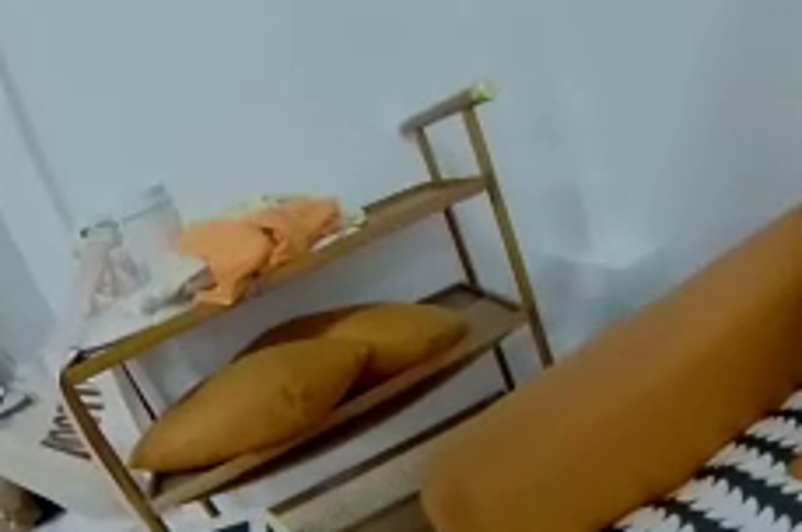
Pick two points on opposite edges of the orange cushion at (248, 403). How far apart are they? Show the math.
Actual size ~ 12.4 cm
Edge pixels: (229, 365), (270, 447)
Apparent size = sqrt((270 - 229)**2 + (447 - 365)**2) = 92 px
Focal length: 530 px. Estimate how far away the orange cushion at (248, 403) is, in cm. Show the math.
Distance from the camera = focal length * actual size / apparent size = 530 * 12.4 / 92 = 71.4 cm
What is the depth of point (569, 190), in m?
1.143
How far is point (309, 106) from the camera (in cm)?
96.0
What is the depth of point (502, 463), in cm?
42.6
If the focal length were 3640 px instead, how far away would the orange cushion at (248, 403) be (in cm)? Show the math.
Distance from the camera = focal length * actual size / apparent size = 3640 * 12.4 / 92 = 490.6 cm
